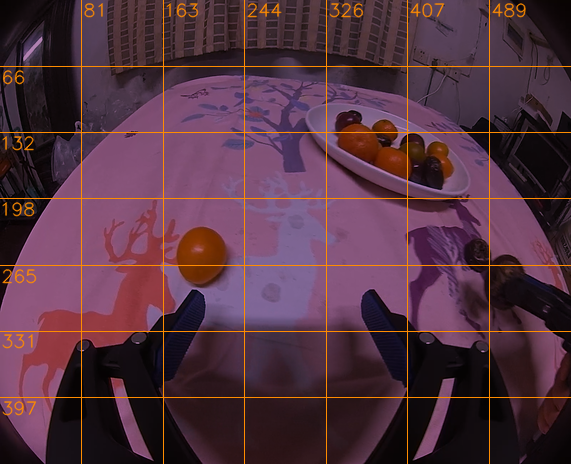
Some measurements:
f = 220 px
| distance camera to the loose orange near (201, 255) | 13.0 cm. |
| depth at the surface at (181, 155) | 23.9 cm. |
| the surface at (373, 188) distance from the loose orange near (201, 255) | 18.7 cm. |
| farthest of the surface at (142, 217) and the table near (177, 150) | The table near (177, 150). |
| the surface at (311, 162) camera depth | 24.4 cm. |
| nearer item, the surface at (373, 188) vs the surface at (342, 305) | The surface at (342, 305). |
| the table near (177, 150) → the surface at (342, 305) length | 25.7 cm. |
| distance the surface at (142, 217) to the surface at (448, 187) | 36.5 cm. |
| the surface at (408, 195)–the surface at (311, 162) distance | 11.5 cm. |
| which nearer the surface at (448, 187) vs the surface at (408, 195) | The surface at (408, 195). |
